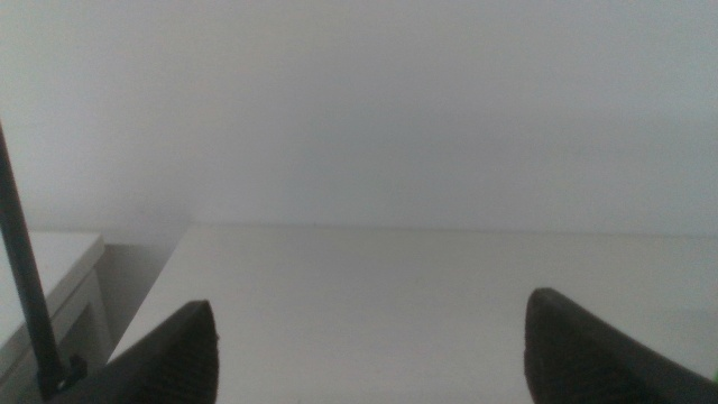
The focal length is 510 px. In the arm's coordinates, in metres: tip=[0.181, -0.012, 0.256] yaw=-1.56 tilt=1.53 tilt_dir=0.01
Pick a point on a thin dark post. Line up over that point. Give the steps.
Thin dark post: at (28, 291)
Where the gripper would land: below the image
Offset right in the image ≈ -0.272 m
Offset up in the image ≈ 0.267 m
Image right, in the arm's axes = (cos(yaw), sin(yaw)) = (cos(-1.56), sin(-1.56)) = (0.011, -1.000)
Image up, in the arm's axes = (-sin(yaw), cos(yaw)) = (1.000, 0.011)
Move = offset right * image right + offset up * image up = -0.272 * (0.011, -1.000) + 0.267 * (1.000, 0.011) = (0.264, 0.275) m
New position = tip + move = (0.181, -0.012) + (0.264, 0.275) = (0.445, 0.263) m
Length of the move = sqrt(0.264^2 + 0.275^2) = 0.381 m
Lined up already (within 0.02 m)? 0.381 >= 0.02, so no
